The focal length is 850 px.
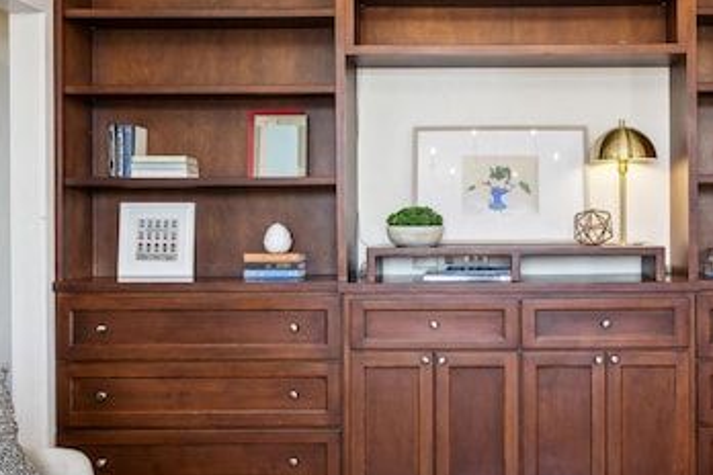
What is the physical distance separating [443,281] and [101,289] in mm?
1396

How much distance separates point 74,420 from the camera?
11.9 feet

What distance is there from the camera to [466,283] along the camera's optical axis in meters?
3.39

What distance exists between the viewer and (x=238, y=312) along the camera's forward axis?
355 centimetres

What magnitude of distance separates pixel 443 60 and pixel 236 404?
1689mm

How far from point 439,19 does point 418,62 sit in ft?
0.77

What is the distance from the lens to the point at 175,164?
3.70 meters

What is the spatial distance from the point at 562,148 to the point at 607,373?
41.3 inches

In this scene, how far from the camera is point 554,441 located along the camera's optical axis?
3.35 metres

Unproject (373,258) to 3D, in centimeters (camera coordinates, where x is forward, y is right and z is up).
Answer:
(350, 8, -9)

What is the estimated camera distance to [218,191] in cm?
394

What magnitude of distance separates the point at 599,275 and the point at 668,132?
718 mm

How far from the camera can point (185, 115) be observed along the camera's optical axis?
3.98 meters

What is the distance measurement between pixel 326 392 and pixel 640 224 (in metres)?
1.57

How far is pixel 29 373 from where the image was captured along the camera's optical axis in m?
3.58

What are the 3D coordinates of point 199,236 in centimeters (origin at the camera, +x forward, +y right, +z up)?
(397, -70, 1)

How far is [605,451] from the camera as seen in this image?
10.9ft

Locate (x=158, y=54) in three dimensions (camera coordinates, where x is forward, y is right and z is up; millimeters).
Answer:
(3971, -887, 833)
